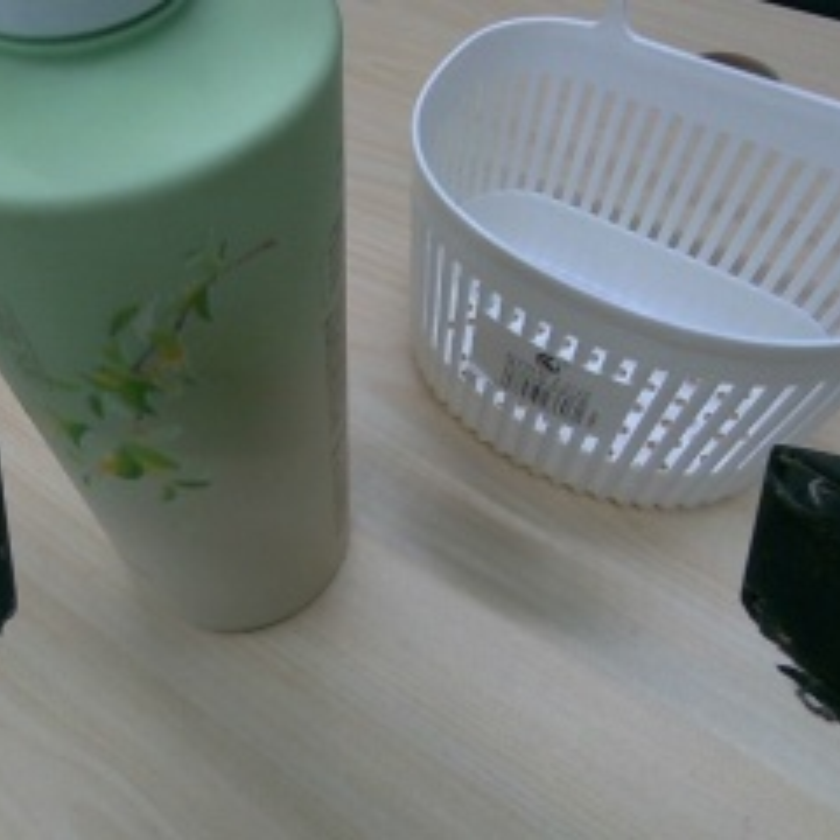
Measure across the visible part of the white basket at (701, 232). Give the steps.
Physical size ~ 14.1 cm
Edge pixels: (710, 64), (710, 498)
Size in pixels = 498 - 64 = 434 px
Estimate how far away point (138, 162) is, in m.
0.099
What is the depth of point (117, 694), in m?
0.241
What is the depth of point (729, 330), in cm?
29.4
